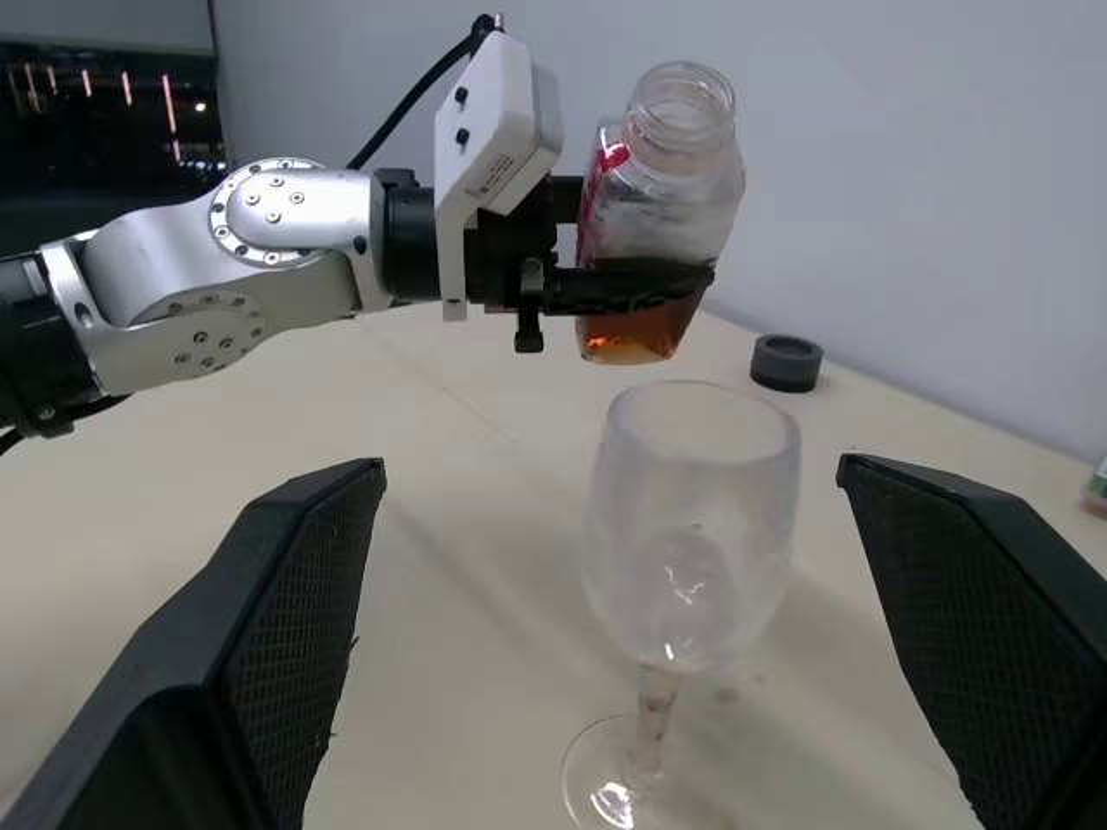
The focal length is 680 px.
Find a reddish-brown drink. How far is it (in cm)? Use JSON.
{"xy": [632, 329], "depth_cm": 30.6}
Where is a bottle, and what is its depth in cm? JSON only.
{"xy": [658, 210], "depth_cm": 25.1}
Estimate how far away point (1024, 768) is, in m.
0.066
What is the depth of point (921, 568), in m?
0.083
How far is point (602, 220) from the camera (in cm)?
26.0
